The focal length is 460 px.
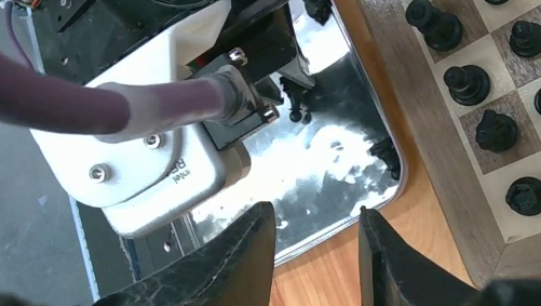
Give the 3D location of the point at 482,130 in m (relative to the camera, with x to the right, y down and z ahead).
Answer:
(0.095, -0.010, 0.198)

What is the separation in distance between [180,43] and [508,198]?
15.3 cm

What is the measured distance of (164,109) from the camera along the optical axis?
117 millimetres

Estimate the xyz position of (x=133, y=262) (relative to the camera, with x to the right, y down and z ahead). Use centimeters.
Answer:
(-11.3, 9.1, 40.5)

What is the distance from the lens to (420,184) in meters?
0.253

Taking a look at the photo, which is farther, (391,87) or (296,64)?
(391,87)

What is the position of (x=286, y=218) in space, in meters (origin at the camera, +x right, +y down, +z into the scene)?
(0.012, 0.043, 0.306)

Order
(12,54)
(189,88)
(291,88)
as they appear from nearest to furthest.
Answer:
1. (189,88)
2. (291,88)
3. (12,54)

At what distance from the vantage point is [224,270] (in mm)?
94

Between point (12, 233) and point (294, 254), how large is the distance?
1.212 feet

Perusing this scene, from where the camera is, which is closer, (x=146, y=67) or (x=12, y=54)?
(x=146, y=67)

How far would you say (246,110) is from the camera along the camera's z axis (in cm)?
14.9

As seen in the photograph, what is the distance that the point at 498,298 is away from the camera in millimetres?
32

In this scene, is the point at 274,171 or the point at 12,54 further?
the point at 12,54

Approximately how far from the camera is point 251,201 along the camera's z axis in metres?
0.326

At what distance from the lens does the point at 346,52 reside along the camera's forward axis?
282 millimetres

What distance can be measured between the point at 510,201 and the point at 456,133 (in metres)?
0.042

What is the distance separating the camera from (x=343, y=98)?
281 mm

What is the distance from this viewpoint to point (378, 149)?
0.262 meters

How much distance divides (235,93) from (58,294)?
0.408 metres

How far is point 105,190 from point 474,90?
0.161 metres

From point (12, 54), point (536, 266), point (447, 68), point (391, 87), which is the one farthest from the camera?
point (12, 54)

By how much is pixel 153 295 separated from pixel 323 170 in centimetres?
21.5
